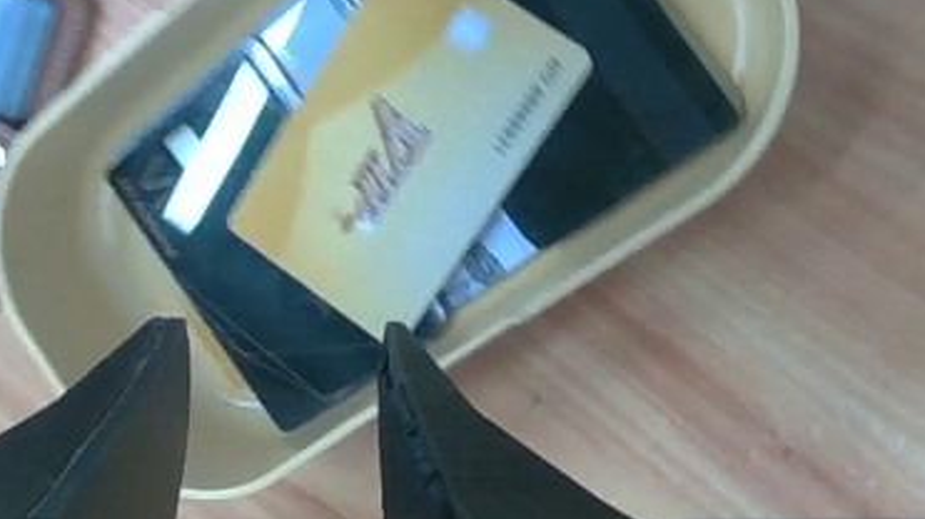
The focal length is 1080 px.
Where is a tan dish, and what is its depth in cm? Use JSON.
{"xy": [73, 260], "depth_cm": 28.7}
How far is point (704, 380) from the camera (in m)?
0.25
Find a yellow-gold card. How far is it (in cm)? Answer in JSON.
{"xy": [447, 83], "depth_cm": 25.0}
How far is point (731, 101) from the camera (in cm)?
22.9
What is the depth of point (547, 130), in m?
0.24
